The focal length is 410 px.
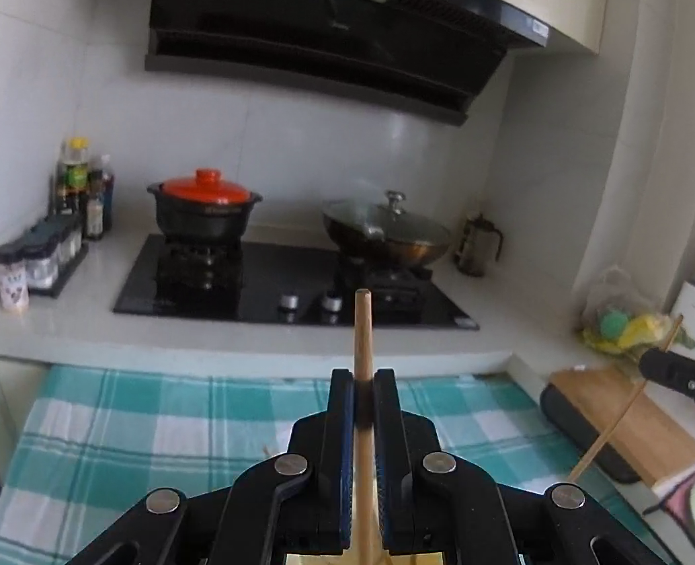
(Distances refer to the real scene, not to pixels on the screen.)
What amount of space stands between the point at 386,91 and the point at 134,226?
2.543 ft

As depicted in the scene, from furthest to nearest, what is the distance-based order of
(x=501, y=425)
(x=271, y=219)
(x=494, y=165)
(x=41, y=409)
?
1. (x=494, y=165)
2. (x=271, y=219)
3. (x=501, y=425)
4. (x=41, y=409)

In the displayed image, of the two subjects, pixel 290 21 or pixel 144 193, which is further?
pixel 144 193

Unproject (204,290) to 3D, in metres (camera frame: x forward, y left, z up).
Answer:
(0.794, 0.284, -0.017)

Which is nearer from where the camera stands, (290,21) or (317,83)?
(290,21)

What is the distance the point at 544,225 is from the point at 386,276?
477 mm

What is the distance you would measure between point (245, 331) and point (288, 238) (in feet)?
1.736

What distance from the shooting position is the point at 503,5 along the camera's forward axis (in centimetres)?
71.4

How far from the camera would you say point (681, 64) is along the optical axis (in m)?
0.714

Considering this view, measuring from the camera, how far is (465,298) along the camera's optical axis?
1.047m

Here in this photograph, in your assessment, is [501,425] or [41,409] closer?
[41,409]

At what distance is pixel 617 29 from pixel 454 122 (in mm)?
552

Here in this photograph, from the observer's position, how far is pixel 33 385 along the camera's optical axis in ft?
1.806

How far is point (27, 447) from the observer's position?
15.52 inches

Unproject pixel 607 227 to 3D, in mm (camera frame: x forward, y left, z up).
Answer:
(885, -649, 135)

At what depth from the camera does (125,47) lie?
2.773ft

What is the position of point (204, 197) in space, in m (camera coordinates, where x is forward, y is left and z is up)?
(0.760, 0.277, 0.163)

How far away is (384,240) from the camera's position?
794 mm

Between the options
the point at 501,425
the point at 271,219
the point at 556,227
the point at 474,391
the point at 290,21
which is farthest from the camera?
the point at 271,219

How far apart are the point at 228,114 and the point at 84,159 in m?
0.399

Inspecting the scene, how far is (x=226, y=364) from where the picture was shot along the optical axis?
2.083 feet

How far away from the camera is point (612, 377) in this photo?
73.7 centimetres

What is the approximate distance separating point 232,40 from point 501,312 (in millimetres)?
936
